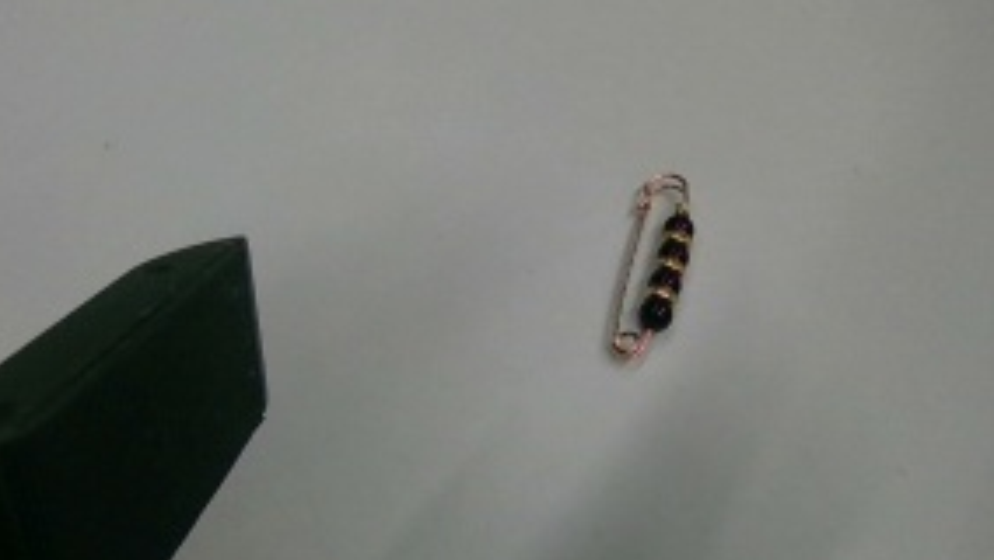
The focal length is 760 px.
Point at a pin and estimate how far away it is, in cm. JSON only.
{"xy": [673, 253], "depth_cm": 18.0}
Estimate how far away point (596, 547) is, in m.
0.139
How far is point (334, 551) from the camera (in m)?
0.130
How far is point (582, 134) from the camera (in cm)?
20.7
